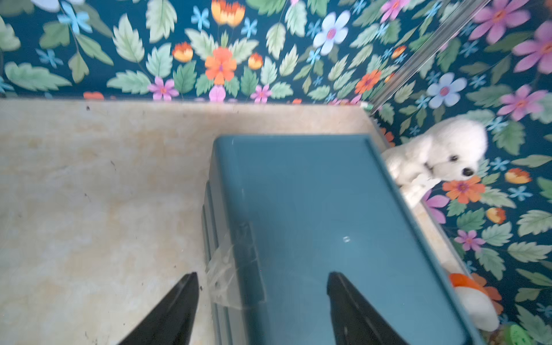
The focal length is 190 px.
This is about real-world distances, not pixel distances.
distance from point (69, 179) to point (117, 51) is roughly 8.8 in
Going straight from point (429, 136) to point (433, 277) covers 14.7 in.
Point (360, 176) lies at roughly 7.9 in from the camera.
